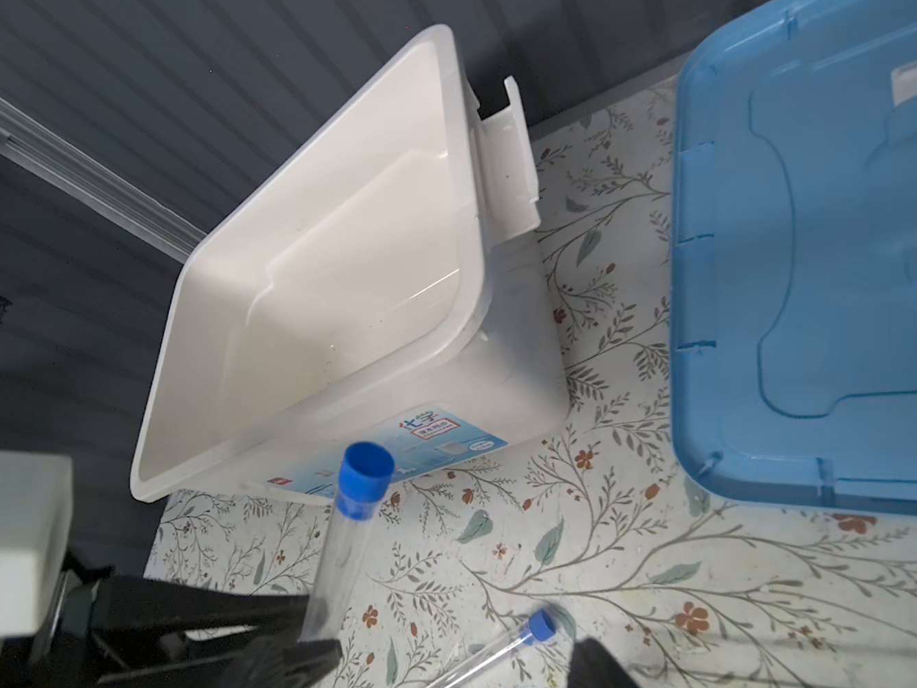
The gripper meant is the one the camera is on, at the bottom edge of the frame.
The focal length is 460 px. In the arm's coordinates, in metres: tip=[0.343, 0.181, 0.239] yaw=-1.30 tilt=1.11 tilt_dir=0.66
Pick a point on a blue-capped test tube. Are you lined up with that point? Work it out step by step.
Blue-capped test tube: pixel (370, 464)
Where the gripper would land if it went straight down: (670, 669)
Offset right in the picture: about -0.025 m
Offset up in the picture: about 0.049 m
Picture right, in the arm's axes = (cos(yaw), sin(yaw)) = (cos(-1.30), sin(-1.30)) = (0.267, -0.964)
Picture up, in the arm's axes = (-sin(yaw), cos(yaw)) = (0.964, 0.267)
Move = offset right * picture right + offset up * picture up = -0.025 * (0.267, -0.964) + 0.049 * (0.964, 0.267) = (0.041, 0.037) m
Goal = tip + move = (0.343, 0.181) + (0.041, 0.037) = (0.384, 0.218) m
Distance to move = sqrt(0.041^2 + 0.037^2) = 0.055 m
Lined up (within 0.02 m)? 0.055 >= 0.02, so no
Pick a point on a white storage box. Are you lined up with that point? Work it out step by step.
White storage box: pixel (361, 317)
Where the gripper would land if it went straight down: (670, 669)
Offset right in the picture: about -0.227 m
Offset up in the picture: about 0.315 m
Picture right, in the arm's axes = (cos(yaw), sin(yaw)) = (cos(-1.30), sin(-1.30)) = (0.267, -0.964)
Picture up, in the arm's axes = (-sin(yaw), cos(yaw)) = (0.964, 0.267)
Move = offset right * picture right + offset up * picture up = -0.227 * (0.267, -0.964) + 0.315 * (0.964, 0.267) = (0.243, 0.303) m
Goal = tip + move = (0.343, 0.181) + (0.243, 0.303) = (0.586, 0.484) m
Distance to move = sqrt(0.243^2 + 0.303^2) = 0.388 m
Lined up (within 0.02 m)? 0.388 >= 0.02, so no
